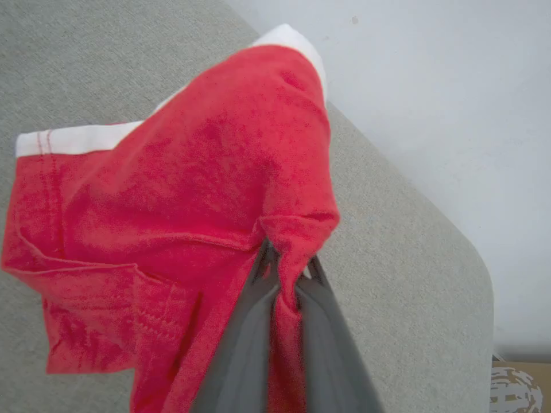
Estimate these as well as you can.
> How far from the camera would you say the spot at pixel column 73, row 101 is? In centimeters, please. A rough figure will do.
The spot at pixel column 73, row 101 sits about 22 centimeters away.
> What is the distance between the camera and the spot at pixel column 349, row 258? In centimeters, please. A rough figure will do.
I'd estimate 26 centimeters.
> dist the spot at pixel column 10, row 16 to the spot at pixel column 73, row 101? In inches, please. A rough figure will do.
approx 4 inches
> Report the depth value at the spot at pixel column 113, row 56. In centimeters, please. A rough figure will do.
I'd say 25 centimeters.
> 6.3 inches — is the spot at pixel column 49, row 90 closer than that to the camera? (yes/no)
No.
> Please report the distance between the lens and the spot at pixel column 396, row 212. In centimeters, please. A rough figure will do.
Somewhere near 31 centimeters.
